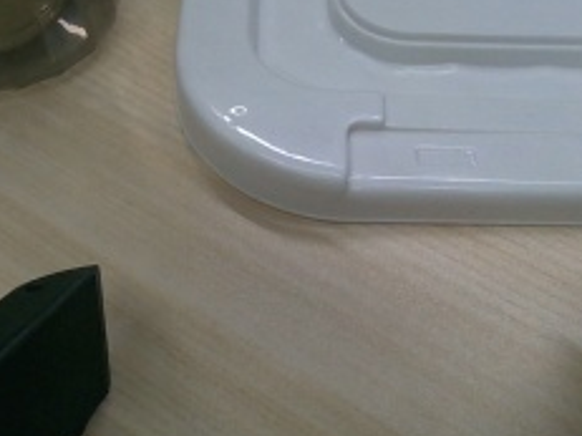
Q1. Is it more than 6 centimetres from the camera to the spot at pixel 379,147? True or false?
A1. True

Q2. Is it more than 3 centimetres from the camera to the spot at pixel 74,293? True or false?
A2. True

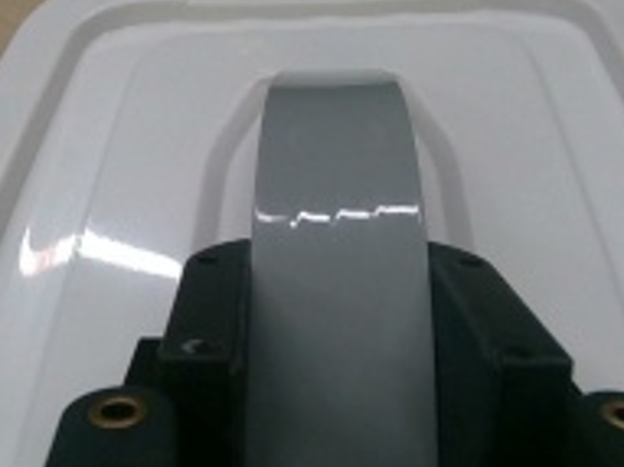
Q3. Is it more than 6 centimetres from the camera to the spot at pixel 517,243? True or false?
A3. True

Q4. Is it more than 30 centimetres from the camera to the spot at pixel 534,60? True or false?
A4. False

